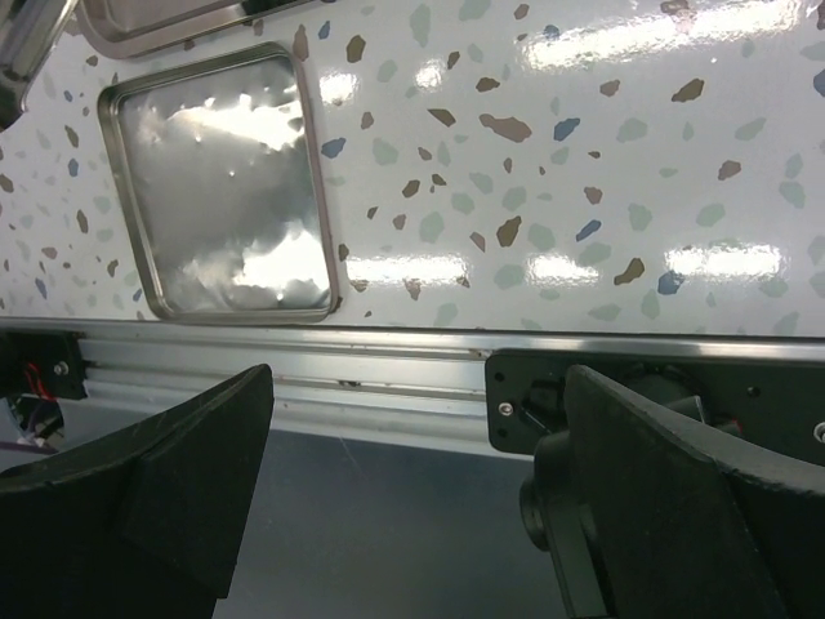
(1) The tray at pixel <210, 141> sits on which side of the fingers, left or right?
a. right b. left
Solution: b. left
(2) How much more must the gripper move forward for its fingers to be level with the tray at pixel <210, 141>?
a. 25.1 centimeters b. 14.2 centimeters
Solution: a. 25.1 centimeters
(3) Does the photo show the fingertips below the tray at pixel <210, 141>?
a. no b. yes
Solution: b. yes
